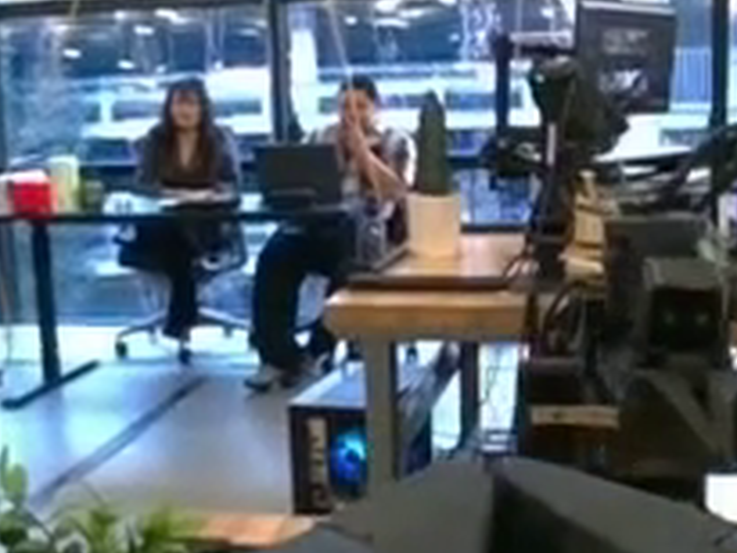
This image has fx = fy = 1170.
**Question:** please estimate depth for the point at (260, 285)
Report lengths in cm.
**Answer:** The z-distance from the camera to the point at (260, 285) is 435.9 cm.

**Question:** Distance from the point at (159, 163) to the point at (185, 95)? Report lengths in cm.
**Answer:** The vector from the point at (185, 95) to the point at (159, 163) has a length of 28.4 cm.

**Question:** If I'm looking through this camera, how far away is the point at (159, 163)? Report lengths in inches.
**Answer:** The point at (159, 163) sits 180.9 in from the camera.

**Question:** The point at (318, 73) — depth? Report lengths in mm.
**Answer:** Seen from the camera, the point at (318, 73) lies at a depth of 4717 mm.

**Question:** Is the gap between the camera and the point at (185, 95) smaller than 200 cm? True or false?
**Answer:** false

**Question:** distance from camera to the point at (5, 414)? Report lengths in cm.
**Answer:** The point at (5, 414) is at a depth of 430.4 cm.

